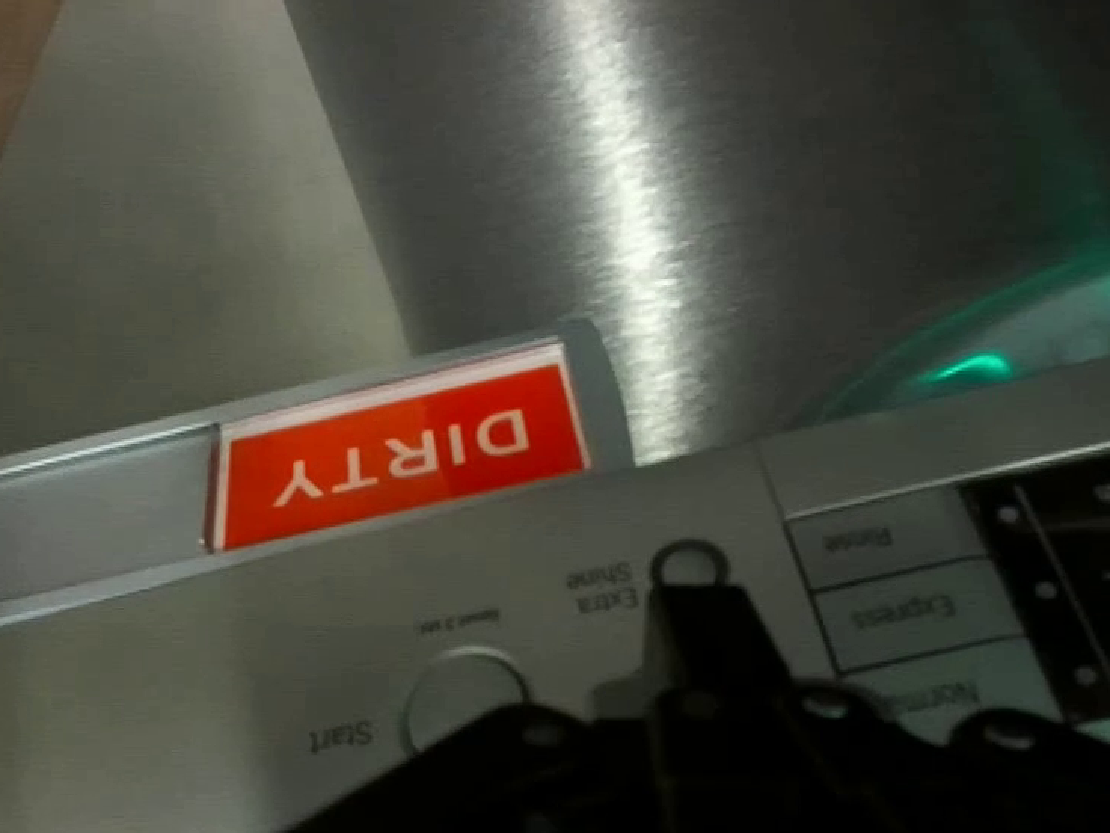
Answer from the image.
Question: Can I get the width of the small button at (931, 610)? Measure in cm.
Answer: 1.3 cm

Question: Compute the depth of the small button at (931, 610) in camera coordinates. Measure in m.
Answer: 0.176 m

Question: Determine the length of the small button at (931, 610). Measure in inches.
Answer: 1.1 in

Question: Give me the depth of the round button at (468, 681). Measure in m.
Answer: 0.186 m

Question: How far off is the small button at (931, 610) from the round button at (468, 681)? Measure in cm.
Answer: 7.5 cm

